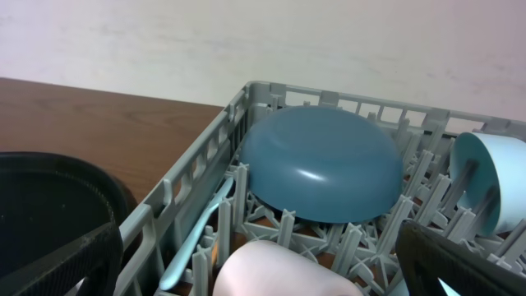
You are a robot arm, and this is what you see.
Operator: Whether the dishwasher rack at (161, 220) is to the gripper's right.
Robot: no
Operator: how far do I still have to push forward to be even with the dishwasher rack
Tell me briefly.
Robot: I'd say 0.104 meters.
